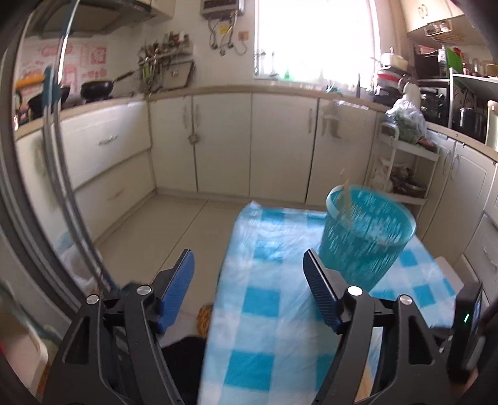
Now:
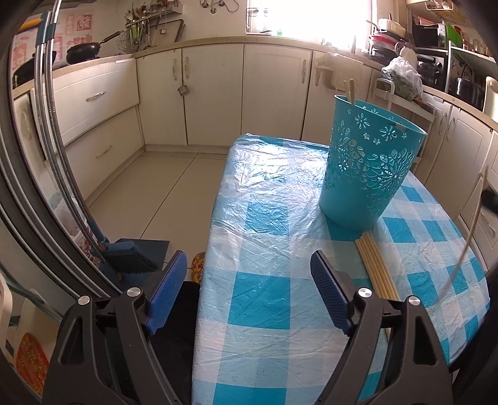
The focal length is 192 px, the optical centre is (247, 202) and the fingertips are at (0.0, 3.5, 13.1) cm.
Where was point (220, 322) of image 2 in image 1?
[218, 383]
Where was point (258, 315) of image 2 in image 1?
[246, 380]
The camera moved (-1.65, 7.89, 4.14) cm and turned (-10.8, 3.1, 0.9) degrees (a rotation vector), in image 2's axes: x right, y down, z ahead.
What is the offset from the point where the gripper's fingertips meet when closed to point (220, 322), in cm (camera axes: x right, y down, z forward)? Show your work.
Match in image 1: (218, 383)
Lens distortion: too large to triangulate
Depth ≈ 14.1 cm
Right of the camera ≈ -2.3 cm
Down from the camera ≈ 10.3 cm
From the fingertips = (right, down, depth) - fingertips = (-2.3, 10.3, 14.1) - (0.0, 3.5, 13.1) = (-2.3, 6.8, 1.0) cm
Between the fingers? no
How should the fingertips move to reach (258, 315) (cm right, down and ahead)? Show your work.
Match in image 1: (246, 380)
Lens distortion: significant, but it mostly cancels in the depth
Without the rotation = (246, 380) rotated by (10.8, -3.1, -0.9) degrees = (239, 322)
Shift in x = 239 - 258 = -19 px
Pixels from centre = 239 - 247 = -8 px
Depth = (focal length · move right - pixels from centre · move ahead) / shift = (192 · (-1.65) - (-8) · 4.14) / (-19) = (-316.8 - (-33.12)) / (-19) = -283.68 / (-19) = 14.9 cm
Right of the camera ≈ 0.9 cm
Down from the camera ≈ 10.1 cm
From the fingertips = (right, down, depth) - fingertips = (0.9, 10.1, 14.9) - (0.0, 3.5, 13.1) = (0.9, 6.6, 1.8) cm
Between the fingers? no
